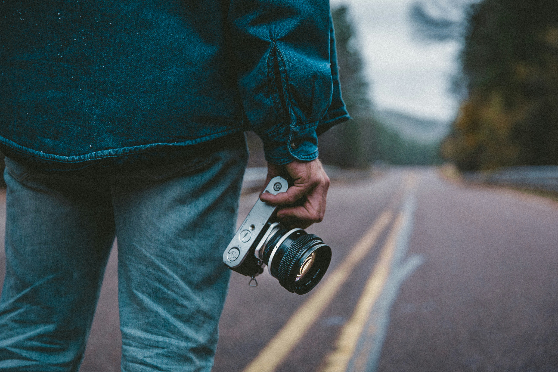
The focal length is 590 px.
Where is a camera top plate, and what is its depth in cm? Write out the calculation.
Pixel: (253, 226)
Opposite edges: (227, 265), (283, 178)
Size in pixels = √((283 − 227)² + (265 − 178)²) = 103 px
Real size ≈ 12.0 cm
Distance from the camera = focal length × real size / size in pixels = 590 × 12.0 / 103 = 68.7 cm
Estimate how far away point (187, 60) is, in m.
0.638
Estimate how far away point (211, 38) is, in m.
0.659
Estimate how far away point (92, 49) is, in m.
0.622
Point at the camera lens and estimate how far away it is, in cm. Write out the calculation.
Pixel: (296, 258)
Opposite edges: (269, 234), (320, 279)
Size in pixels = √((320 − 269)² + (279 − 234)²) = 68 px
Real size ≈ 8.0 cm
Distance from the camera = focal length × real size / size in pixels = 590 × 8.0 / 68 = 69.4 cm
